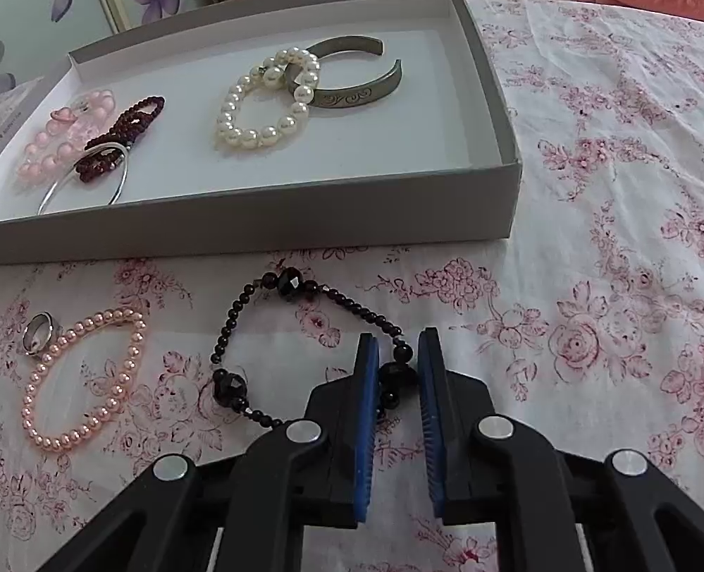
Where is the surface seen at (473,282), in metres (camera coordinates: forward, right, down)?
(0.142, 0.041, -0.001)

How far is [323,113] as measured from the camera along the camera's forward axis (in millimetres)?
207

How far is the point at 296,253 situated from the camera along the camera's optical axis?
0.161 m

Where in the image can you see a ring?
(38, 332)

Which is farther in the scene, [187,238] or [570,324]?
[187,238]

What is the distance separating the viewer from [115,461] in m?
0.125

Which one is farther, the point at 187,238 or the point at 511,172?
the point at 187,238

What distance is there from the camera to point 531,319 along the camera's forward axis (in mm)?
131

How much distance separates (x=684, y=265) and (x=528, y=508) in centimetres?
12.8

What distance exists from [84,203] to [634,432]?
26.4 cm

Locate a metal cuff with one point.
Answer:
(357, 84)

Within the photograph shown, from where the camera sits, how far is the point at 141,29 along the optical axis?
0.903 ft

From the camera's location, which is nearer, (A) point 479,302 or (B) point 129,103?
(A) point 479,302

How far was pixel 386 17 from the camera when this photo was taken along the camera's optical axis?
25.6 centimetres

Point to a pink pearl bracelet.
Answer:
[82, 380]

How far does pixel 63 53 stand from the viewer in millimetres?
1004

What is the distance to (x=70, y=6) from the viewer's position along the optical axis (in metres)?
0.975

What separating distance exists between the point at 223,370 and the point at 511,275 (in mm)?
101

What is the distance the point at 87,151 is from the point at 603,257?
0.273m

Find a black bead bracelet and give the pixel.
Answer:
[287, 285]

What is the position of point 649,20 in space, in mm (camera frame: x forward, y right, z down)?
(241, 238, -212)
